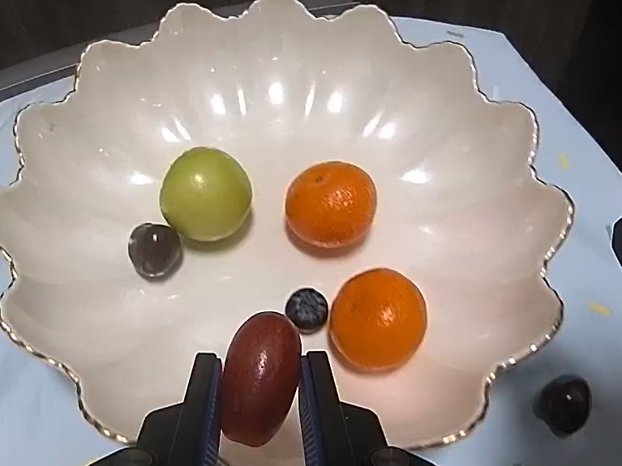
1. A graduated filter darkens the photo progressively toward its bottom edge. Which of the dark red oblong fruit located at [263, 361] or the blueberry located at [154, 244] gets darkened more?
The dark red oblong fruit.
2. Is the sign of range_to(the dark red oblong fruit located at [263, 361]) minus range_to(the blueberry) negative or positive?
Negative.
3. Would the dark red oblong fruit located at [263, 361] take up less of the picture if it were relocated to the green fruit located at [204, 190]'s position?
Yes.
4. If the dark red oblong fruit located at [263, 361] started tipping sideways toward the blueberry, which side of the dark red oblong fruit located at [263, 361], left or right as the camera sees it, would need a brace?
Left.
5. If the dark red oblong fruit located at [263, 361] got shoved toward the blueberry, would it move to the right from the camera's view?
No.
